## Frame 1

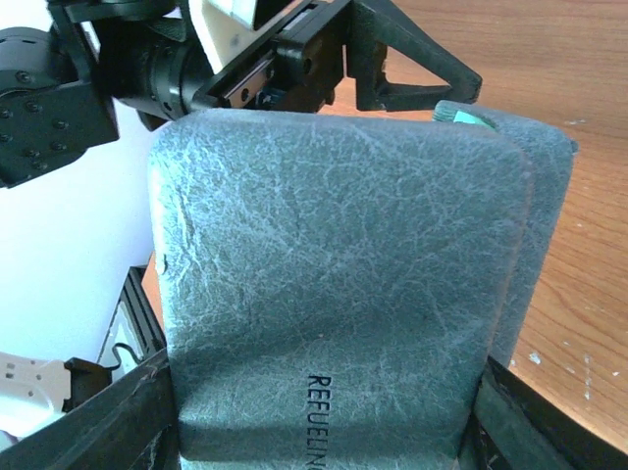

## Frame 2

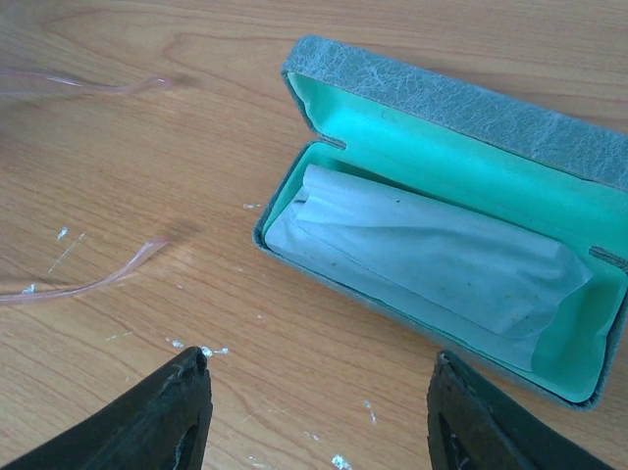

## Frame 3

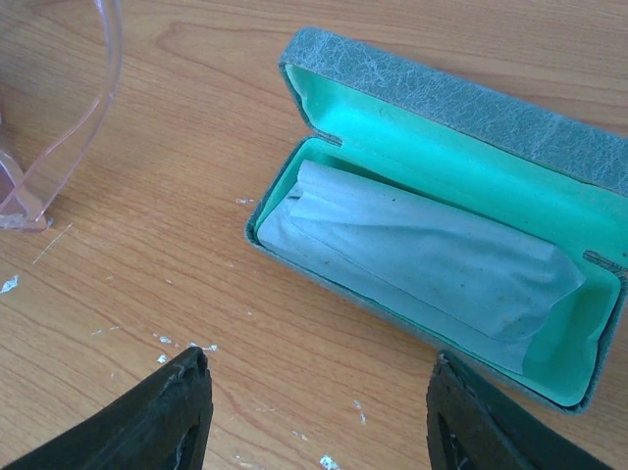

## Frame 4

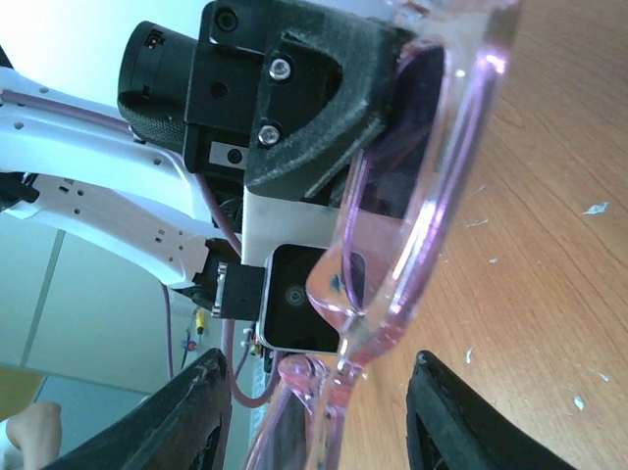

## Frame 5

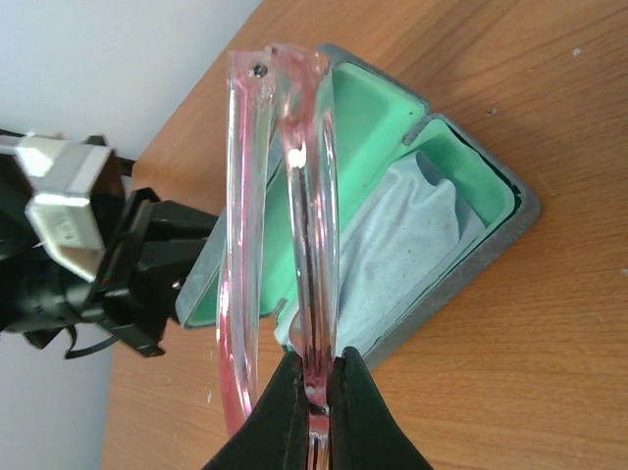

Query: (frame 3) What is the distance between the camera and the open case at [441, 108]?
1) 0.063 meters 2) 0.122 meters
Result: 2) 0.122 meters
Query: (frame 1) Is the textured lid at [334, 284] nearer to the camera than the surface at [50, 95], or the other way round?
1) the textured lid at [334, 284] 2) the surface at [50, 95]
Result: 1) the textured lid at [334, 284]
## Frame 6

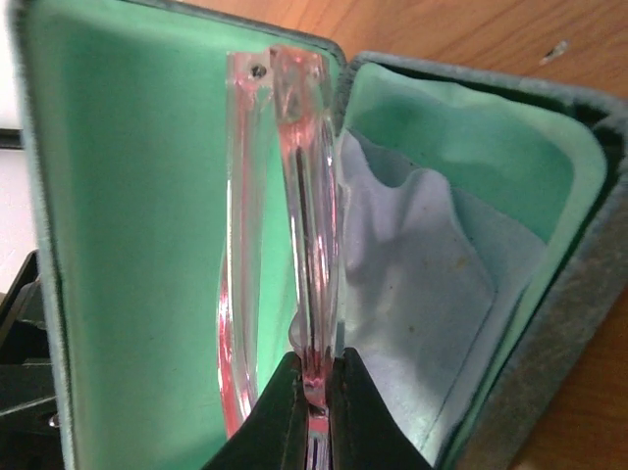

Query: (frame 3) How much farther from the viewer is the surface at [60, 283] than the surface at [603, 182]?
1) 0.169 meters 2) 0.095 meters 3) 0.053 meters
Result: 2) 0.095 meters
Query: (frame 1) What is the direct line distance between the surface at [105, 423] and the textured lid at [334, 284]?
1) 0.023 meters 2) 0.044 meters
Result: 2) 0.044 meters
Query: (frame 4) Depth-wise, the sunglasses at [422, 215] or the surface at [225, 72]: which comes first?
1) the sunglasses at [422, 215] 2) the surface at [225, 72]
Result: 1) the sunglasses at [422, 215]
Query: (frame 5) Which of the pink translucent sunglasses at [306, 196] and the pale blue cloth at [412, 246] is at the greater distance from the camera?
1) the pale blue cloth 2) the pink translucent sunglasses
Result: 1) the pale blue cloth
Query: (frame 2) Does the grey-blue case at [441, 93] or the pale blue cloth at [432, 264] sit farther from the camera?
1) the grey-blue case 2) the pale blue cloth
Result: 2) the pale blue cloth
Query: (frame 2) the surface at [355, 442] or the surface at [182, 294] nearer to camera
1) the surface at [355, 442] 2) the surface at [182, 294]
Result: 1) the surface at [355, 442]
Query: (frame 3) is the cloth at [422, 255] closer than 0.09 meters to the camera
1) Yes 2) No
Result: 2) No
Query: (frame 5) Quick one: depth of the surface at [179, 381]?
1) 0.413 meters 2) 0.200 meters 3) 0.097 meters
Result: 1) 0.413 meters
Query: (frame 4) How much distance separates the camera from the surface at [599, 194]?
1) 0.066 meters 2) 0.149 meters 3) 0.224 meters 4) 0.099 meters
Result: 3) 0.224 meters
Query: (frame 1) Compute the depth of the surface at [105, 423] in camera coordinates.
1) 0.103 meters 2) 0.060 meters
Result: 2) 0.060 meters
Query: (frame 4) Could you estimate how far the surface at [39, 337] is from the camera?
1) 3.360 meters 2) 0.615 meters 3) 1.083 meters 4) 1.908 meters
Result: 4) 1.908 meters
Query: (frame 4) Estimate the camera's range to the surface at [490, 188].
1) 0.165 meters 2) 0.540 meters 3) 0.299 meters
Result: 3) 0.299 meters
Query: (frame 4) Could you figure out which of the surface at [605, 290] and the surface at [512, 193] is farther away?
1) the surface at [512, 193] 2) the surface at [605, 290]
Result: 1) the surface at [512, 193]
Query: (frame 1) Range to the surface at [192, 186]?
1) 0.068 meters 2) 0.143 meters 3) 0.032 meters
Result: 1) 0.068 meters
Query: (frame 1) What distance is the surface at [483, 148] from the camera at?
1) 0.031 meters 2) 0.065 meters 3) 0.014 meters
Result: 2) 0.065 meters
